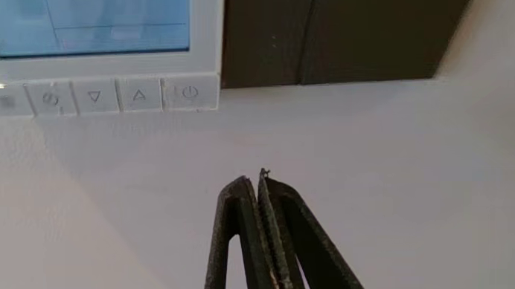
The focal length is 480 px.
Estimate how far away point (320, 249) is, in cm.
10.4
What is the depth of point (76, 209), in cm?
24.0
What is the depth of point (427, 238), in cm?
27.9
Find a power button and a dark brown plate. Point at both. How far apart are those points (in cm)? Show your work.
Power button: at (190, 94), depth ≈ 16.6 cm
Dark brown plate: at (349, 11), depth ≈ 15.2 cm
Gap in the image plane ≈ 5.6 cm
Depth gap = 16.6 - 15.2 = 1.4 cm
Total distance = √(gap in the image plane² + depth gap²) = √(5.6² + 1.4²) = 5.8 cm
